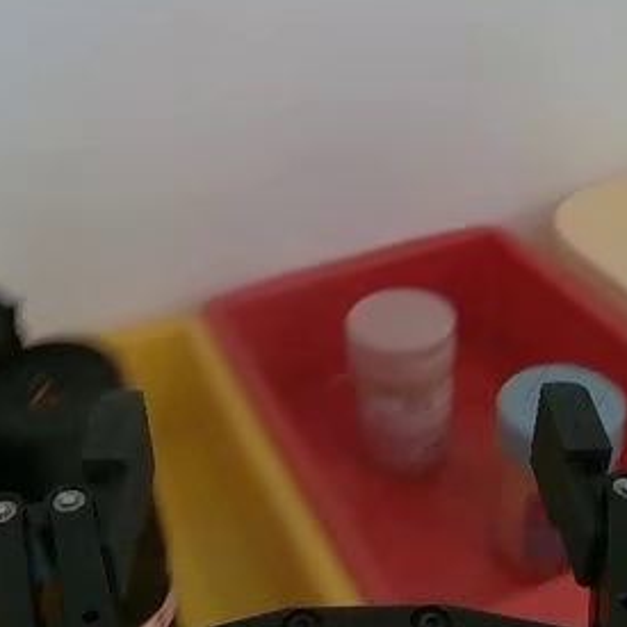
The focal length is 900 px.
Prompt: Looking at the picture, what's the actual width of the pink-lidded jar at <397, 327>?
[A] 10.4 cm
[B] 4.7 cm
Response: B

Prompt: From where this photo was taken, how far away is the pink-lidded jar at <397, 327>?
[A] 43.8 cm
[B] 21.9 cm
[C] 11.0 cm
Response: A

Prompt: wondering how long the pink-lidded jar at <397, 327> is
[A] 3.2 cm
[B] 9.2 cm
[C] 4.6 cm
[D] 6.5 cm
Response: B

